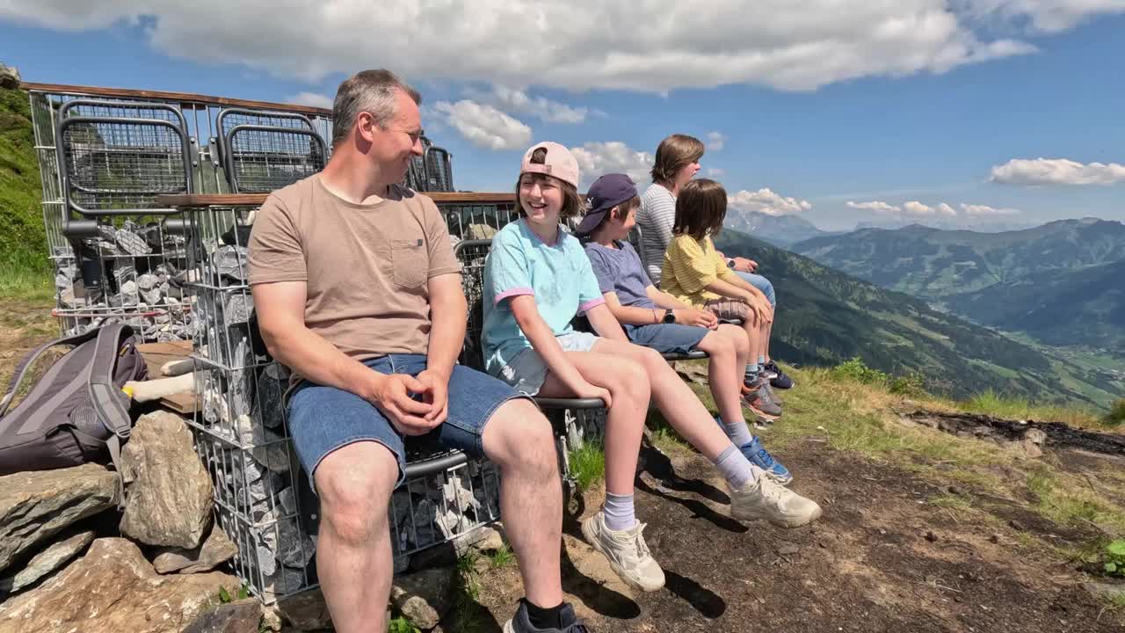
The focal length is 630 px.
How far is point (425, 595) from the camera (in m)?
2.891
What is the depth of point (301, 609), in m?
2.771
